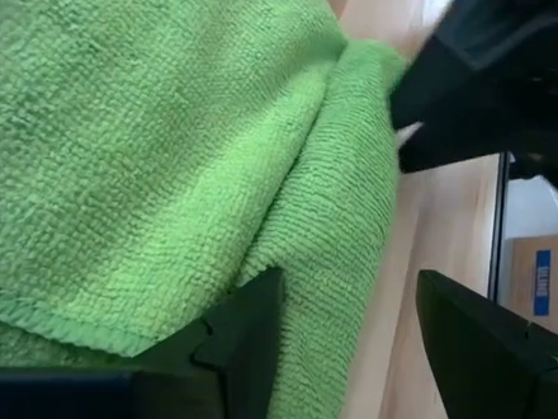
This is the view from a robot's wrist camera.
From where the picture was taken, the spot at x=207, y=239 is about 10.2 cm away.
In terms of distance to the camera, between the spot at x=37, y=216 and the spot at x=275, y=104 the larger belongs to the spot at x=275, y=104.
The difference in camera distance, the spot at x=216, y=65 minus the spot at x=270, y=387, is 2.9 cm.
The Euclidean distance from the spot at x=207, y=239 to the spot at x=275, y=104 measures 5.3 cm.
